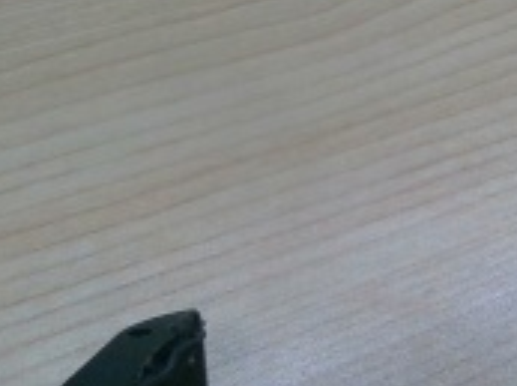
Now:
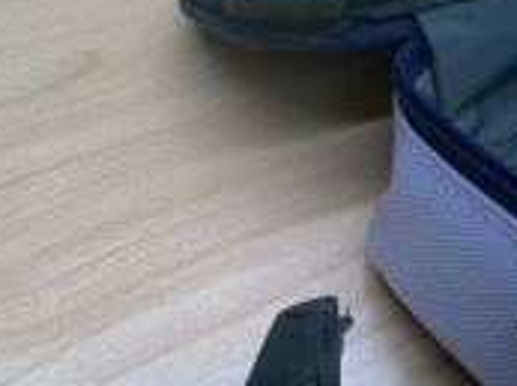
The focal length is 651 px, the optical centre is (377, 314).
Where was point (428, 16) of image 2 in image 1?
out of view
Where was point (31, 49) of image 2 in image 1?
out of view
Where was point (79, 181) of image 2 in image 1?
out of view
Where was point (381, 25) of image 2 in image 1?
out of view
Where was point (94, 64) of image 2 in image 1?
out of view
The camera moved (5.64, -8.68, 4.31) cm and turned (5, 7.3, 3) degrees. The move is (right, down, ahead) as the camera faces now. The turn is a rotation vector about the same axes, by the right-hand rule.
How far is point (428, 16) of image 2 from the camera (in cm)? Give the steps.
Same point in image 1: out of view, so can't triangulate
Estimated depth ≈ 14.7 cm
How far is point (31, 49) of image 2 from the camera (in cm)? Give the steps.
Same point in image 1: out of view, so can't triangulate
Estimated depth ≈ 18.7 cm
